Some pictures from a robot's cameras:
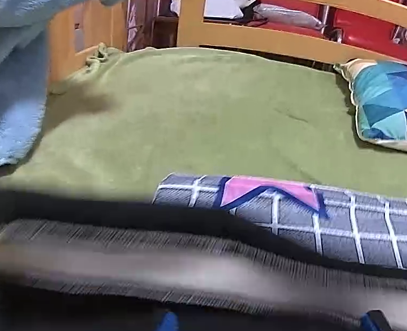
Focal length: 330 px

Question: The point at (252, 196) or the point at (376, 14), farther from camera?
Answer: the point at (376, 14)

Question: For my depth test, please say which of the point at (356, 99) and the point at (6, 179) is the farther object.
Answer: the point at (356, 99)

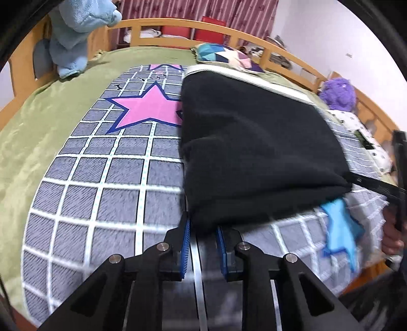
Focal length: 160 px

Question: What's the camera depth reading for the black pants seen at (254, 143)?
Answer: 5.5 inches

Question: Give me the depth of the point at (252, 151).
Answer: 5.3 inches

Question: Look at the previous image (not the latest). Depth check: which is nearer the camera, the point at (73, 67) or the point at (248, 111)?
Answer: the point at (248, 111)

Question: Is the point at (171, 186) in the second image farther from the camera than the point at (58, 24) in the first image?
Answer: no

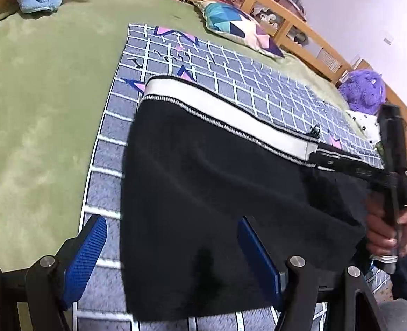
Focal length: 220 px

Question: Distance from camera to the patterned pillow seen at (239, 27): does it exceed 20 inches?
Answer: yes

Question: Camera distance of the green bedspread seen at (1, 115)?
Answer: 5.7 inches

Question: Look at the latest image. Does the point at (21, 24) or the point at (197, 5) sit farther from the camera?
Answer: the point at (197, 5)

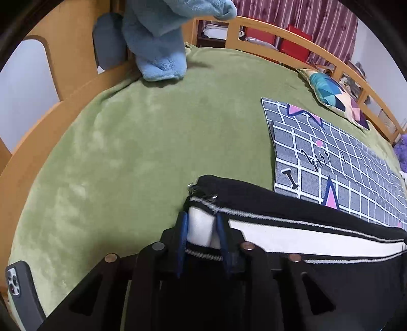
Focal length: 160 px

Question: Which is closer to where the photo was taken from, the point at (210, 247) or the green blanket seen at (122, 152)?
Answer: the point at (210, 247)

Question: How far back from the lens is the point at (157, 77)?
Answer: 11.5 inches

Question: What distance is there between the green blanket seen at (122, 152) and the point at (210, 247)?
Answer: 6.4 inches

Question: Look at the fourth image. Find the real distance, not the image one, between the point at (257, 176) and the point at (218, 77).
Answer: 13.7 inches

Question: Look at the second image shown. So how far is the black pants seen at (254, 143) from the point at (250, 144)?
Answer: 0.2 inches

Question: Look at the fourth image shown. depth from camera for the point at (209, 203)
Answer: 4.8 inches

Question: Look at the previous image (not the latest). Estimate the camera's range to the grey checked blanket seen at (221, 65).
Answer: 17.0 inches

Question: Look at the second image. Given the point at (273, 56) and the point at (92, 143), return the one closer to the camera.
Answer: the point at (92, 143)

